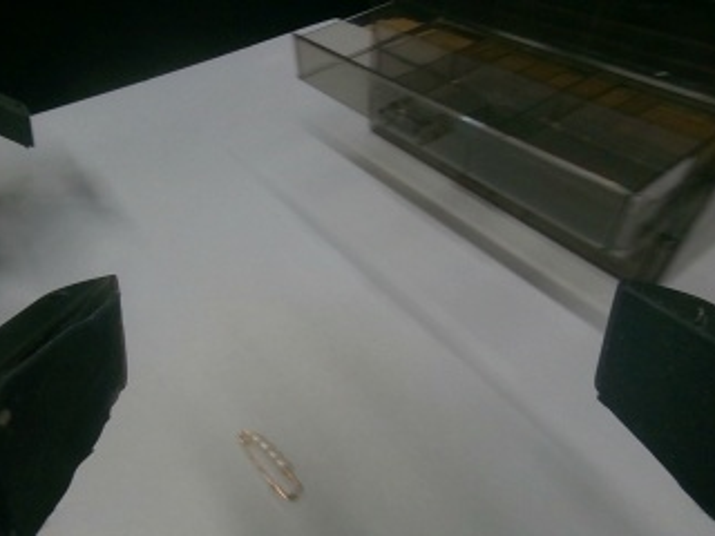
(1) Say which is nearer to the lens: the spot at pixel x=148, y=202 or the box seen at x=553, y=123.
Solution: That's the box seen at x=553, y=123.
(2) The spot at pixel x=157, y=485 is how far from the box seen at x=553, y=123?
Solution: It's about 262 millimeters.
(3) In terms of depth, which comes first from the camera: the spot at pixel x=360, y=420 or the spot at pixel x=590, y=278?
Solution: The spot at pixel x=360, y=420 sits closer.
(4) Which of the spot at pixel x=157, y=485 and the spot at pixel x=242, y=369 is at the front, depth-wise?
Solution: The spot at pixel x=157, y=485 is nearer.
(5) Need to know if the spot at pixel x=144, y=398 is further from the camera than the spot at pixel x=671, y=65. Reply YES or NO.
Solution: NO
(6) Distance of the spot at pixel x=360, y=420 relative to the spot at pixel x=671, y=65?
Solution: roughly 300 millimeters
